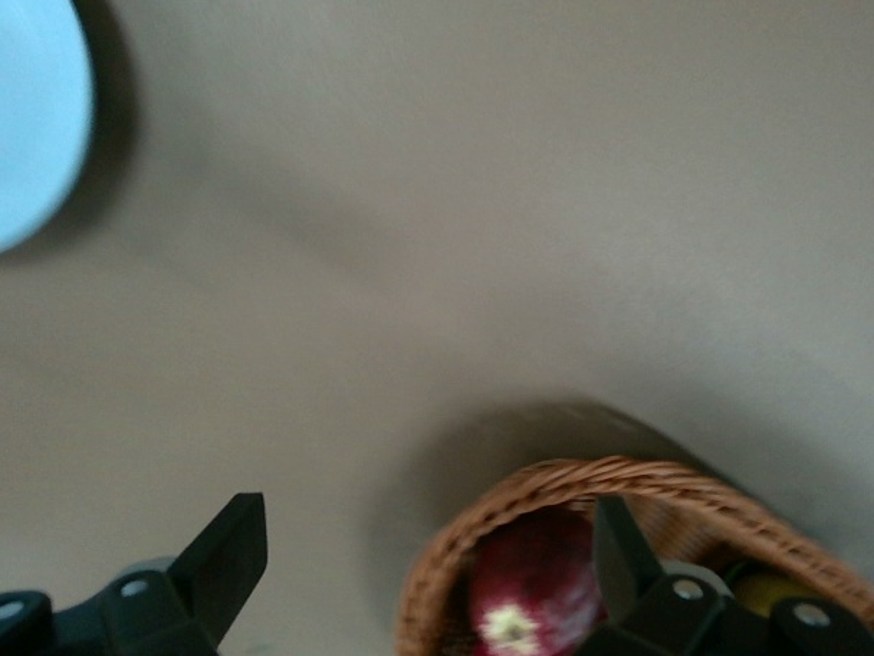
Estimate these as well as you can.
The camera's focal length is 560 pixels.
The depth at the blue plate at (46, 76) is 29 cm.
The lateral and vertical move bringing the gripper in line with the blue plate at (46, 76) is 21 cm to the left and 18 cm up.
